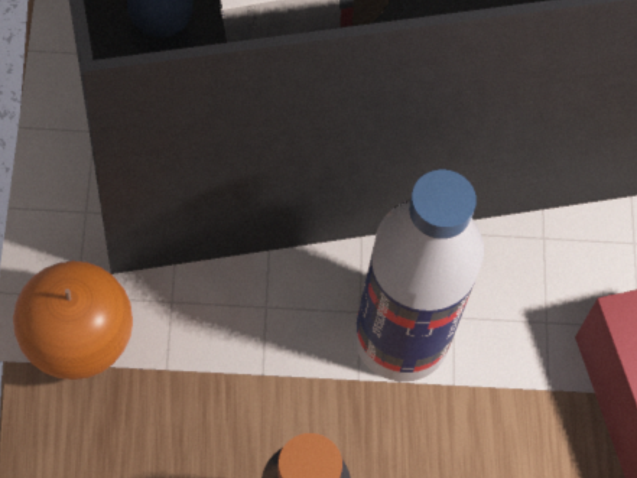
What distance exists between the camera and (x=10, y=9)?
1.92 meters

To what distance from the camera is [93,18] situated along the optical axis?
3.146 feet

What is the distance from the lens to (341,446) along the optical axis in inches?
33.64

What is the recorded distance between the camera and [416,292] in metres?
0.76

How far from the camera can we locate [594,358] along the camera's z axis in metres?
0.86

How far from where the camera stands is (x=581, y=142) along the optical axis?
853mm

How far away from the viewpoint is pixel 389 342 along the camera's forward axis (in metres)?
0.83

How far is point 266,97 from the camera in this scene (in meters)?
0.74

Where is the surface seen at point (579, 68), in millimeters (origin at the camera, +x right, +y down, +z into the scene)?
(130, -85, 777)

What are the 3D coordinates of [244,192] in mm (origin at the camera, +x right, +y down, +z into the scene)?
(-39, -25, 829)

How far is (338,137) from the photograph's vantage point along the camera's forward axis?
0.79 meters
